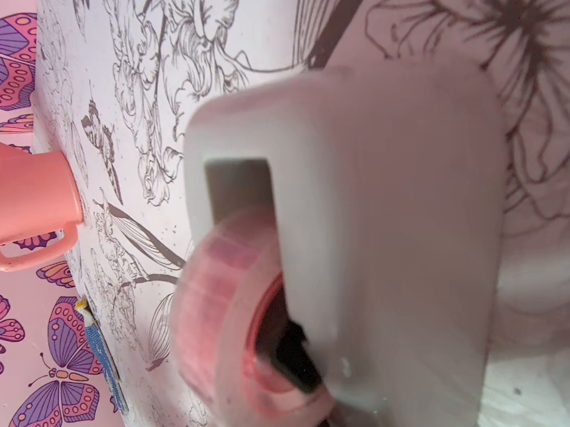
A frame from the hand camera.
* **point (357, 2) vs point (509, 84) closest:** point (509, 84)
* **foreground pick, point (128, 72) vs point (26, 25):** point (128, 72)
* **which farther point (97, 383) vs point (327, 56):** point (97, 383)
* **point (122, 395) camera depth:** 602 millimetres
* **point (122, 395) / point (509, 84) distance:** 720 millimetres
